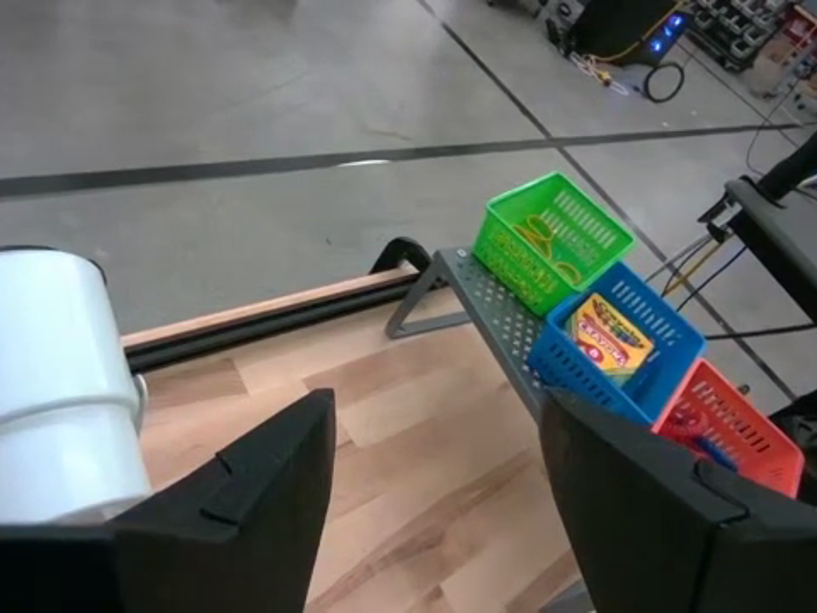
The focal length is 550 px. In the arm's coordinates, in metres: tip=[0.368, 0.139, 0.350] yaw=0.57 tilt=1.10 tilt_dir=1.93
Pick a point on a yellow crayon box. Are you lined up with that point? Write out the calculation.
Yellow crayon box: at (611, 338)
Going straight down, the gripper lands: below the image
Gap right in the image: about 0.277 m
Gap up in the image: about 0.241 m
Image right, in the arm's axes = (cos(yaw), sin(yaw)) = (cos(0.57), sin(0.57)) = (0.842, 0.540)
Image up, in the arm's axes = (-sin(yaw), cos(yaw)) = (-0.540, 0.842)
Move = gap right * image right + gap up * image up = 0.277 * (0.842, 0.540) + 0.241 * (-0.540, 0.842) = (0.103, 0.353) m
Goal = tip + move = (0.368, 0.139) + (0.103, 0.353) = (0.471, 0.492) m
Distance to move = sqrt(0.103^2 + 0.353^2) = 0.368 m
Lined up (within 0.02 m)? 0.368 >= 0.02, so no
